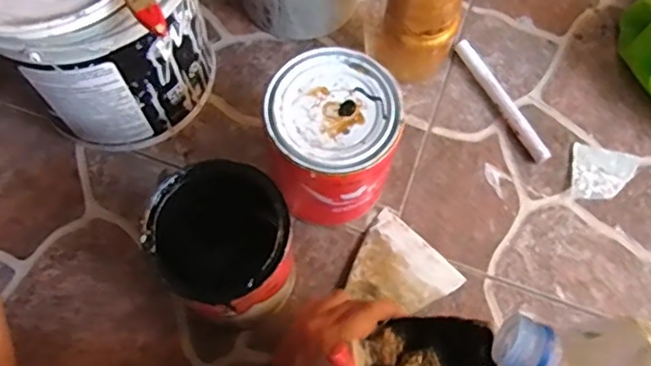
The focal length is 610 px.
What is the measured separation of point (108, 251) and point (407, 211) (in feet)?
0.89

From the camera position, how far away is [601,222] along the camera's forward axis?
0.56 metres

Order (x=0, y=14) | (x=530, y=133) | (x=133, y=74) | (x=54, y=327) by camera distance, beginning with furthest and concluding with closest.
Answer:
(x=530, y=133)
(x=54, y=327)
(x=133, y=74)
(x=0, y=14)

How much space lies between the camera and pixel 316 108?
460 millimetres

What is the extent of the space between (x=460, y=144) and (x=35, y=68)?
37.5cm

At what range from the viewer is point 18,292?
530 mm

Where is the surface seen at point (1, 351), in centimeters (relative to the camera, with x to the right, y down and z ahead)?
(-22.8, 11.8, 43.0)

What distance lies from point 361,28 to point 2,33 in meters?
0.35

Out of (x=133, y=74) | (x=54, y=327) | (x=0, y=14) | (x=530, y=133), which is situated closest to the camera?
(x=0, y=14)

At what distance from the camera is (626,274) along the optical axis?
541 mm

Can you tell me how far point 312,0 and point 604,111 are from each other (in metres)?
0.31

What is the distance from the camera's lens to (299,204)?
55.3 centimetres

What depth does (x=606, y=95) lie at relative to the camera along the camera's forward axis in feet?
2.00

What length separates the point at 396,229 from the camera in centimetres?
55.5

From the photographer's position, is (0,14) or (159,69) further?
(159,69)

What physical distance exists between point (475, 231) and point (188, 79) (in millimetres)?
294

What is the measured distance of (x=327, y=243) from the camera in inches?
21.65

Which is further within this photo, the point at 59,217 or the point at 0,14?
the point at 59,217

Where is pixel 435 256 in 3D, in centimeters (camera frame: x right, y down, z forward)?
(9.9, 6.6, 54.6)

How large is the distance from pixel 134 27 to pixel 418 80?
295 millimetres

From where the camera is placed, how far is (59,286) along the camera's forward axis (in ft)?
1.75

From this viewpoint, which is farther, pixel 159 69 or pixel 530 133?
pixel 530 133

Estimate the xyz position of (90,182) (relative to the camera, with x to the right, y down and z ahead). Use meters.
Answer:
(-0.218, -0.001, 0.565)
